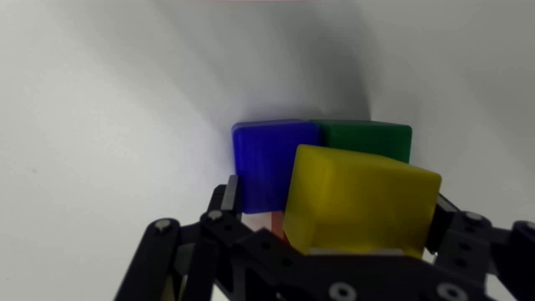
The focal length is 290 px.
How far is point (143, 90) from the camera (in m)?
0.192
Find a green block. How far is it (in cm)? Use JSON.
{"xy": [374, 137], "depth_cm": 16.3}
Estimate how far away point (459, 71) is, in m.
0.218
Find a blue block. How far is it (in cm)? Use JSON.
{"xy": [266, 140], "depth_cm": 15.6}
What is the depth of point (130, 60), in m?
0.189
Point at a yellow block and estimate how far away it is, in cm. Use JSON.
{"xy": [363, 195], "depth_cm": 11.3}
